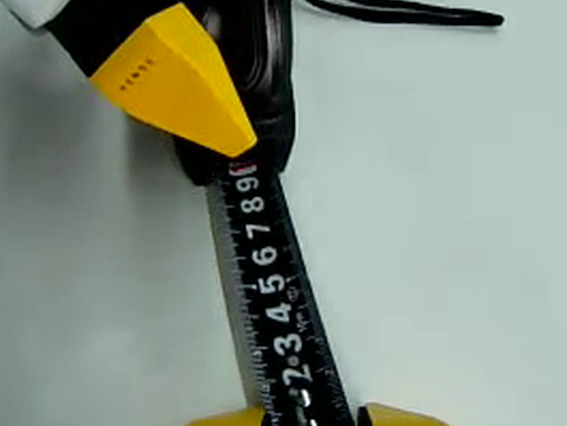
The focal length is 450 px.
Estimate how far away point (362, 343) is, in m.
0.137
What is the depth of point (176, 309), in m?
0.139
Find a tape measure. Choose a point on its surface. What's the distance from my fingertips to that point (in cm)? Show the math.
Where the fingertips would meet: pixel (332, 402), depth ~ 12.5 cm
Tape measure: pixel (277, 324), depth ~ 12.7 cm
Ahead = object depth - fingertip depth = 12.7 - 12.5 = 0.2 cm
Right of the fingertips ~ -1.6 cm
Down from the fingertips ~ -2.5 cm
Straight-line distance = sqrt(ahead**2 + right**2 + down**2) = sqrt(0.2**2 + (-1.6)**2 + (-2.5)**2) = 3.0 cm
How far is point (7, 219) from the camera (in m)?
0.151
